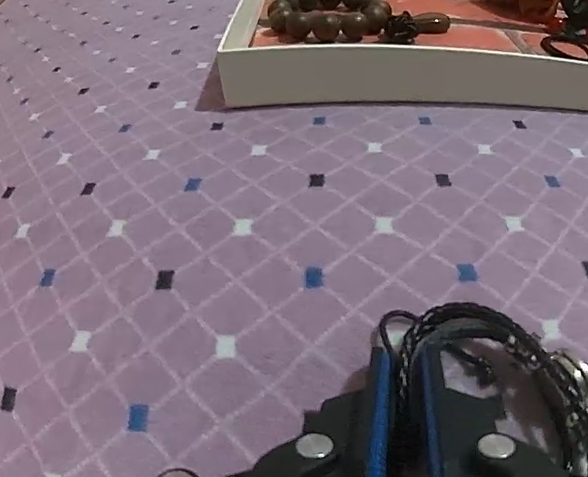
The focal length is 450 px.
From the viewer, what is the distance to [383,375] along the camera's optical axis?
0.102m

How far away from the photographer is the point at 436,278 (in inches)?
5.94

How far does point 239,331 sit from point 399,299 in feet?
0.175

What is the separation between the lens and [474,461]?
6.9cm

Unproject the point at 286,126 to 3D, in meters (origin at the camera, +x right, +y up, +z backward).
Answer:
(-0.005, 0.055, -0.222)

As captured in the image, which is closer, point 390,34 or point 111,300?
point 111,300

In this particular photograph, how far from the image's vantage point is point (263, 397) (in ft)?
0.414

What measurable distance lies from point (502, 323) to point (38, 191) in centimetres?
21.2

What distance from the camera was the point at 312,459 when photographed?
75 millimetres

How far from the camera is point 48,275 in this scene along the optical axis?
0.164 meters

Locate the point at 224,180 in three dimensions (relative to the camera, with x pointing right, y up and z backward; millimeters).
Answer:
(-30, 25, -194)

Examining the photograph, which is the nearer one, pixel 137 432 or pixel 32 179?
pixel 137 432

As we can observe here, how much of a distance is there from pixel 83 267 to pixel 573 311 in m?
0.184

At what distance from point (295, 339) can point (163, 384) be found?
1.74 inches

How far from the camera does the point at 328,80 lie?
0.744ft

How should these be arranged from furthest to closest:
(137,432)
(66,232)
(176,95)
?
(176,95) > (66,232) > (137,432)

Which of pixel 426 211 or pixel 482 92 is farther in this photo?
pixel 482 92

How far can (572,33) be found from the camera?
12.22 inches

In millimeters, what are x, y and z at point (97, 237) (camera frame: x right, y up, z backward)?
(-83, 0, -176)

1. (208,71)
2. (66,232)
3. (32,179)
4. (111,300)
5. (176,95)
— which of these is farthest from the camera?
(208,71)

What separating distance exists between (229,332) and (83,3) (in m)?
0.492

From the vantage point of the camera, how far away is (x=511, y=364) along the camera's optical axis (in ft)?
0.407

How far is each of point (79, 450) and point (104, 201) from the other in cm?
10.9
